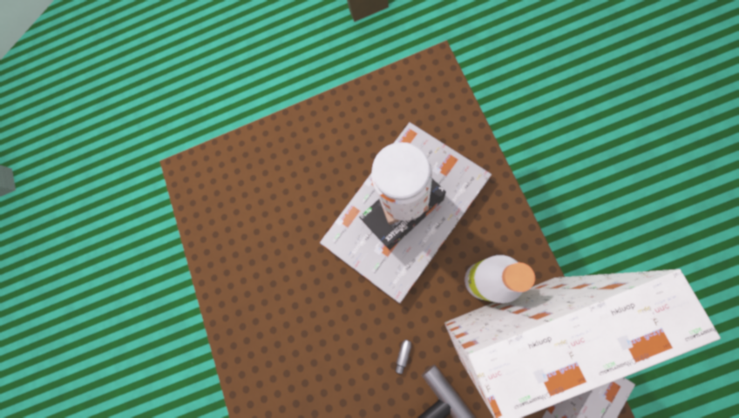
Question: Of the jar at pixel column 403, row 180 and the plug at pixel column 403, row 356, which is a longer way from the camera? Tell me briefly.
Answer: That's the plug.

Question: Now find how far the plug at pixel column 403, row 356 is from the bottle at pixel column 498, row 279. Tell me briefly.
Answer: Just about 24.5cm.

Question: Has the point at column 400, row 43 got more than 330cm of space between it and the camera? Write 1 for yes and 0 for no.
Answer: 0

Question: I'd like to know which is nearer the camera: the bottle at pixel column 498, row 279 or the box at pixel column 577, row 336. Tell me briefly.
Answer: The box.

Question: Need to know how much deeper the point at column 52, row 186 is than the point at column 428, row 151. Tell me briefly.
Answer: Estimated 93.8cm.

